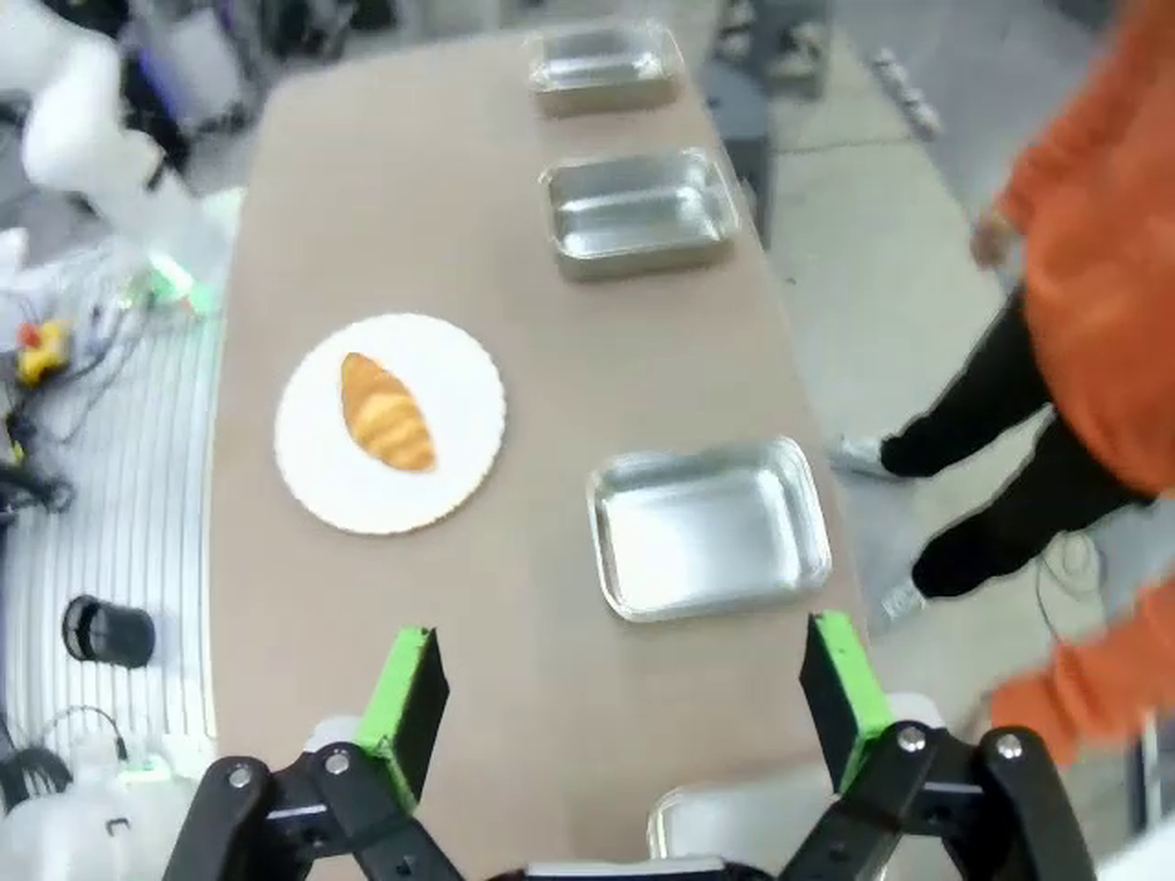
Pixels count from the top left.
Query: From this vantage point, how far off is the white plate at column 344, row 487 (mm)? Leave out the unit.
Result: 581
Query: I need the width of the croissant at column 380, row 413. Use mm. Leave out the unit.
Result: 65
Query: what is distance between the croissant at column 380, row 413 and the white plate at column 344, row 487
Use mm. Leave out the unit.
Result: 79
